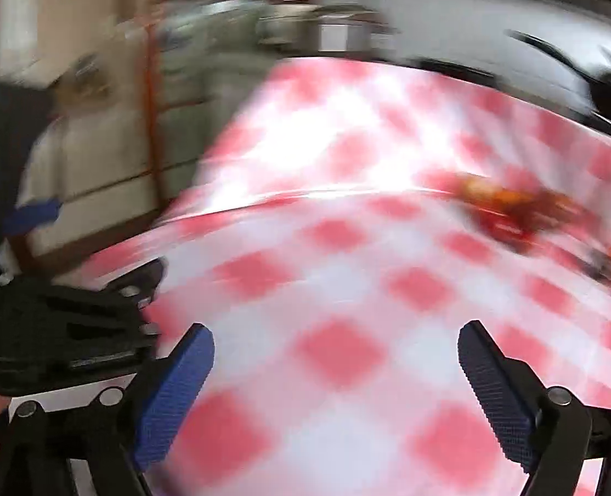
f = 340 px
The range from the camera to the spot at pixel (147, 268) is 17.4 centimetres.
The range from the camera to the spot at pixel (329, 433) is 18.9 centimetres.
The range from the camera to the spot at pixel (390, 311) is 27.9 centimetres.
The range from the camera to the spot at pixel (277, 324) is 26.2 centimetres.
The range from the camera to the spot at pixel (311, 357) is 23.7 centimetres.
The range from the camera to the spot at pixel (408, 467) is 16.9 centimetres.
